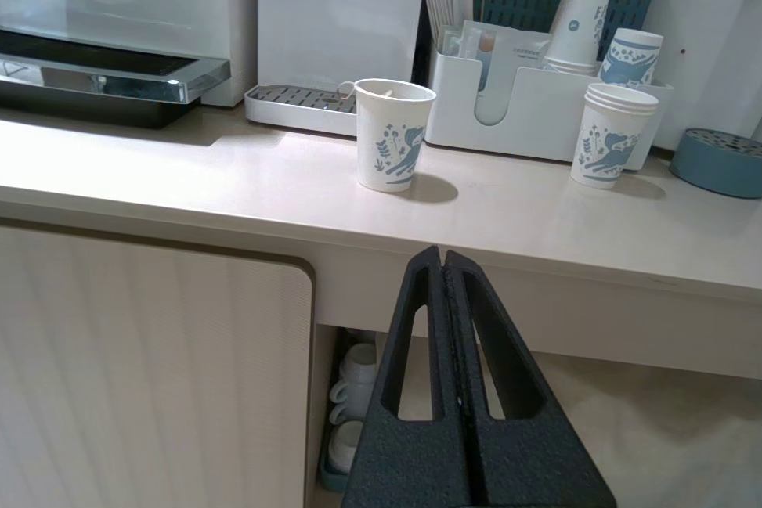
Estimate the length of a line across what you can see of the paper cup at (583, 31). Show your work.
Physical size ~ 6.0 cm
Opposite edges: (552, 24), (601, 35)
Size in the image = sqrt((601 - 552)**2 + (35 - 24)**2) = 50 px
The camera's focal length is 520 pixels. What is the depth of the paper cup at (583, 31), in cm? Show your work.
Depth = focal length * physical size / size in the image = 520 * 6.0 / 50 = 62.4 cm
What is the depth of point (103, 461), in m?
0.58
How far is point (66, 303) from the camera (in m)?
0.46
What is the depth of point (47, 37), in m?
0.59
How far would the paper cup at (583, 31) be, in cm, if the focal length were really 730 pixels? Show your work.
Depth = focal length * physical size / size in the image = 730 * 6.0 / 50 = 87.6 cm
